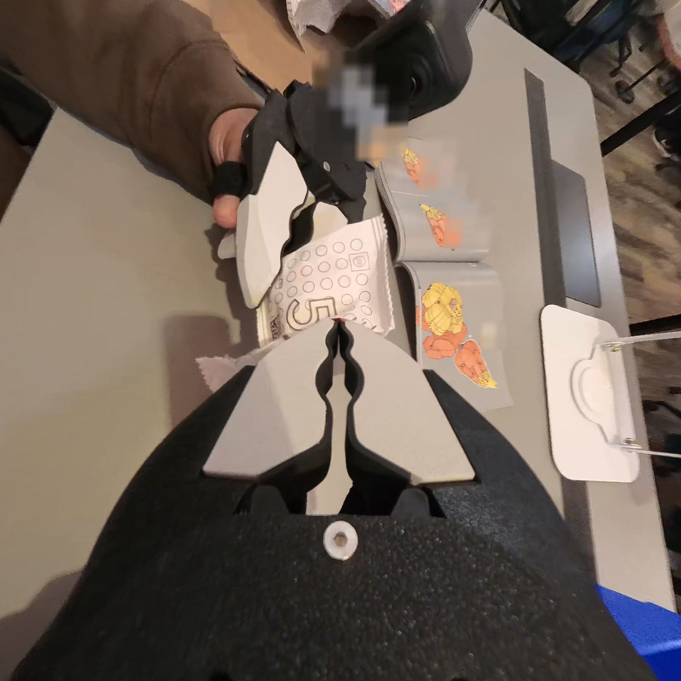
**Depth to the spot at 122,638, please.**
~3.9 cm

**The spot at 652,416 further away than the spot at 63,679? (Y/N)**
Y

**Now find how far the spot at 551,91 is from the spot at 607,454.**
~64.4 cm

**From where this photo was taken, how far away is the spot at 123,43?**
~19.7 cm

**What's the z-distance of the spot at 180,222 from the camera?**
~25.3 cm

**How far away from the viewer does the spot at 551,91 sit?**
~54.0 cm

